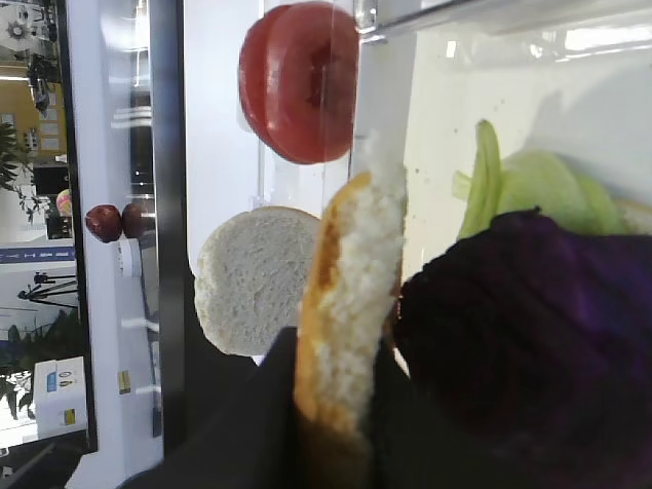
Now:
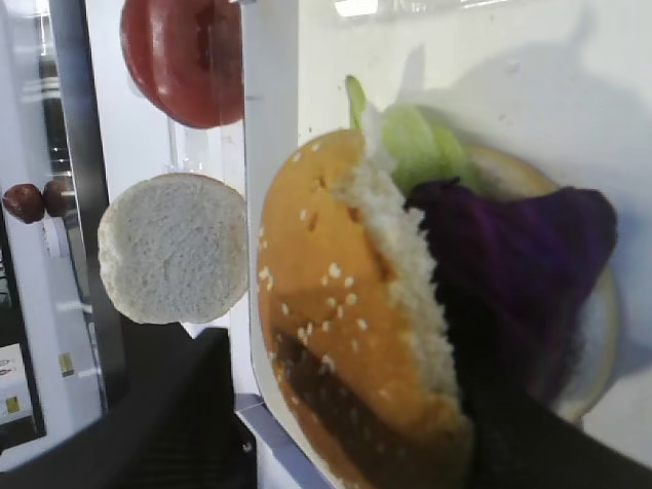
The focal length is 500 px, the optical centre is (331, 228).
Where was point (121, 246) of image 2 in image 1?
[217, 275]
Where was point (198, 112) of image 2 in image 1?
[303, 148]
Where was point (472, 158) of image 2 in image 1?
[626, 214]
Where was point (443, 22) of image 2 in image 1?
[588, 69]
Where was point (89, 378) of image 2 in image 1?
[145, 396]
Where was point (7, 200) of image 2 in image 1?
[89, 219]
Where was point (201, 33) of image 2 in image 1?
[315, 72]
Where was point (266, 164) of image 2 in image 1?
hidden
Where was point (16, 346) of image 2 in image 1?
[80, 359]
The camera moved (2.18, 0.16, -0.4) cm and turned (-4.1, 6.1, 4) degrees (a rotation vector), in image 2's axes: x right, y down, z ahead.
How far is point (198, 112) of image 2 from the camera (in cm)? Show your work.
Same point in image 1: (303, 148)
Lens distortion: small
Without the rotation = (303, 148) rotated by (4.1, -6.1, -4) degrees = (241, 114)
Disparity in x = 241 − 198 = 43 px
Pixels from centre = 241 − 331 = -90 px
Depth = (focal length × move right − pixels from centre × move ahead) ÷ disparity = (500 × 2.18 − (-90) × (-0.4)) ÷ 43 = (1090 − 36) ÷ 43 = 1054 ÷ 43 = 24.5 cm
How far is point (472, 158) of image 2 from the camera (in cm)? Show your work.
Same point in image 1: (626, 214)
Lens distortion: small
Without the rotation = (626, 214) rotated by (4.1, -6.1, -4) degrees = (557, 162)
Disparity in x = 557 − 472 = 85 px
Pixels from centre = 557 − 331 = 226 px
Depth = (focal length × move right − pixels from centre × move ahead) ÷ disparity = (500 × 2.18 − 226 × (-0.4)) ÷ 85 = (1090 − (-90.4)) ÷ 85 = 1180.4 ÷ 85 = 13.9 cm
